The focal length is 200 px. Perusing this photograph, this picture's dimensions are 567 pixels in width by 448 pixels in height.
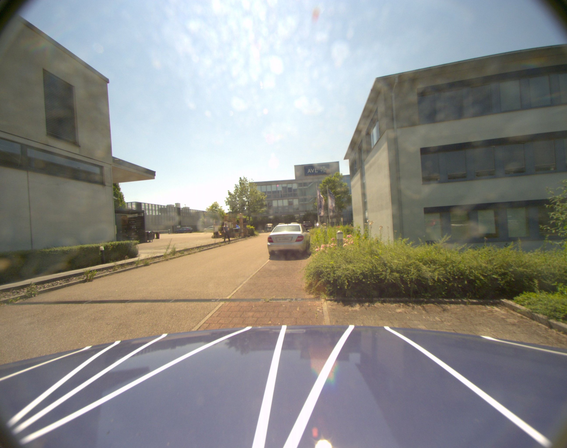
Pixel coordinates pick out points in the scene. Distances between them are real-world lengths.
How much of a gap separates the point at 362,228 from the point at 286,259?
1249 cm

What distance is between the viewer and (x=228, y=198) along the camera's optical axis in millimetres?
37958

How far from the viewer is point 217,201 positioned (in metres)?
44.3

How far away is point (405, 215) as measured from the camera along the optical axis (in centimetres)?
1078

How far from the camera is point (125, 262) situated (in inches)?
366

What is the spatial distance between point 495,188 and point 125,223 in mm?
29735

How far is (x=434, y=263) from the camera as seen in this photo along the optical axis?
427 centimetres

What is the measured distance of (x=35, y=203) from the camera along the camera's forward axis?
726cm

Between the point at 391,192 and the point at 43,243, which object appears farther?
the point at 391,192

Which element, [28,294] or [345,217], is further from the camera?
[345,217]

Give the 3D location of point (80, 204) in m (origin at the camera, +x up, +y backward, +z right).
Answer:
(0.96, -8.70, -8.90)

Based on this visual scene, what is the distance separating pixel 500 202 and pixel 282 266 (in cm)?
1151

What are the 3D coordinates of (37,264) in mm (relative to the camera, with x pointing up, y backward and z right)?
(-1226, -6326, -7837)

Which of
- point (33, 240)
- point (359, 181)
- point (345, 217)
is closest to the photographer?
point (33, 240)

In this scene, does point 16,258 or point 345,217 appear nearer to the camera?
point 16,258

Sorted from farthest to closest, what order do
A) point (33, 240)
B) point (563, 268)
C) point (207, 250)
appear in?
1. point (207, 250)
2. point (33, 240)
3. point (563, 268)

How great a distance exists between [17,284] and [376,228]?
16.8 m

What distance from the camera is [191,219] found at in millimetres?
76794

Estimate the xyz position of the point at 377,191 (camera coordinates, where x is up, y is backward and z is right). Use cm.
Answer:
(230, -1333, 622)

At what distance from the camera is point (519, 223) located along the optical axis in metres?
10.1

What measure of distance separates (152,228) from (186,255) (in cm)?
5695

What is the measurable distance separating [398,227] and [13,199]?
52.2ft

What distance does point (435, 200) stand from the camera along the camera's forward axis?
34.4 feet
